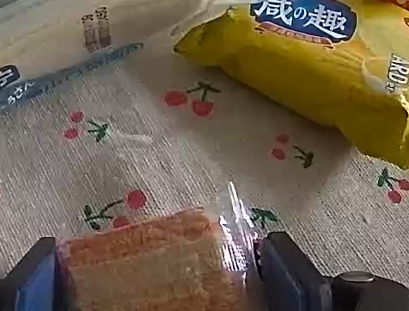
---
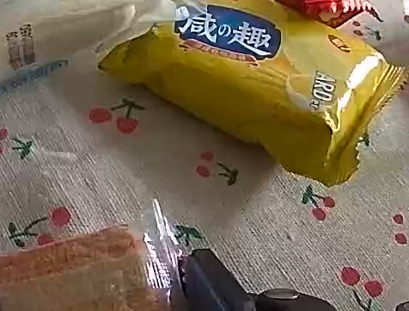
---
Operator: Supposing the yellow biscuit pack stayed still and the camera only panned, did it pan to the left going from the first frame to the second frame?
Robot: no
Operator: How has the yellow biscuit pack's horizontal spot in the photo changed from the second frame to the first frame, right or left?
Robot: right
